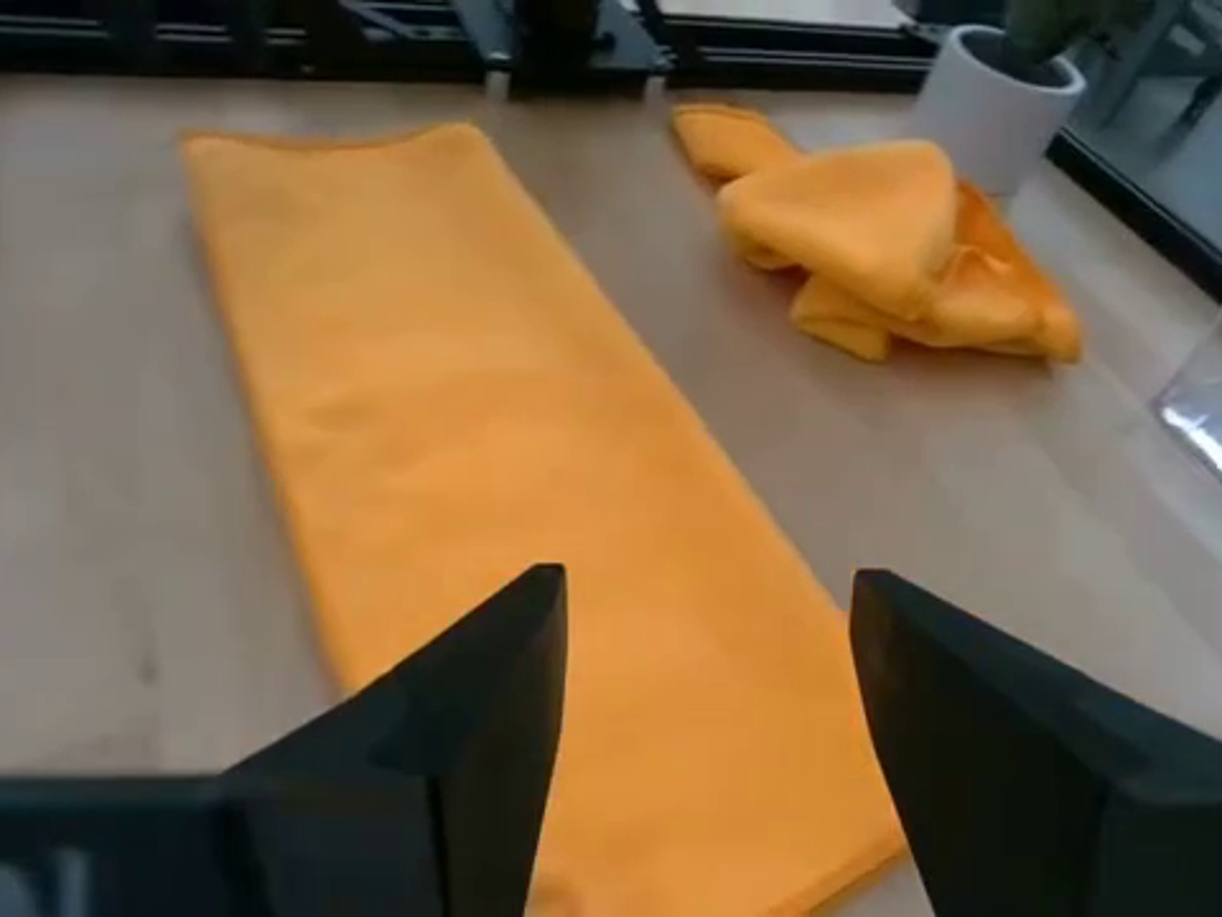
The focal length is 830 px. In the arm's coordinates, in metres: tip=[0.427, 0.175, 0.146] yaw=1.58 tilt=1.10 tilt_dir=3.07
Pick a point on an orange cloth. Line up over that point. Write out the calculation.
Orange cloth: at (484, 436)
Spot straight below the gripper: (593, 912)
Error right in the image ≈ -0.053 m
Error up in the image ≈ 0.166 m
Image right, in the arm's axes = (cos(yaw), sin(yaw)) = (cos(1.58), sin(1.58)) = (-0.009, 1.000)
Image up, in the arm's axes = (-sin(yaw), cos(yaw)) = (-1.000, -0.009)
Move = error right · image right + error up · image up = -0.053 · (-0.009, 1.000) + 0.166 · (-1.000, -0.009) = (-0.166, -0.054) m
New position = tip + move = (0.427, 0.175) + (-0.166, -0.054) = (0.261, 0.121) m
Distance to move = √((-0.166)² + (-0.054)²) = 0.175 m
Lined up before the move (within 0.02 m)? 0.175 ≥ 0.02, so no
